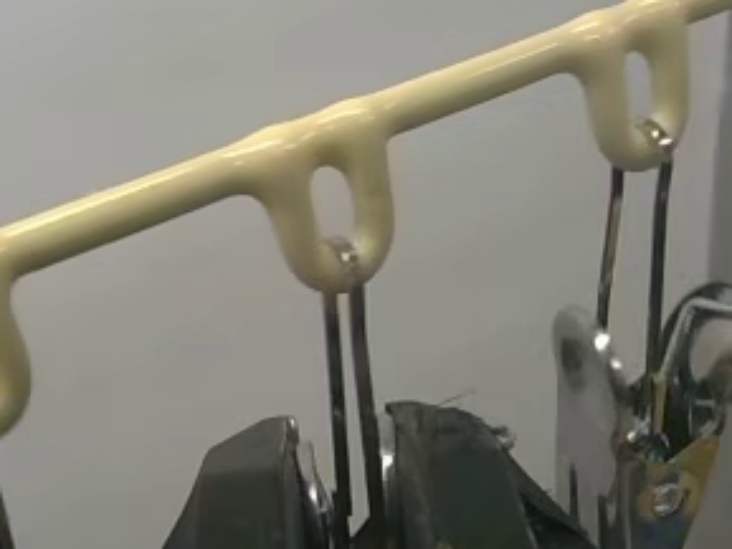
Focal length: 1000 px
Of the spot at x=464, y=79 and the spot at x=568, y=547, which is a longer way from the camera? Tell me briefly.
The spot at x=464, y=79, it's more distant.
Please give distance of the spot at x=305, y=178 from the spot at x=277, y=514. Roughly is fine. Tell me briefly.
Close to 5 centimeters.
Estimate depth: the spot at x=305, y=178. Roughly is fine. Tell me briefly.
12 centimeters.
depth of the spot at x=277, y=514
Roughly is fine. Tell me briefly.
About 8 centimeters.
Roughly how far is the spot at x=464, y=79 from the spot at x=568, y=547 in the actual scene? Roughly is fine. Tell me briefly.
Just about 7 centimeters.
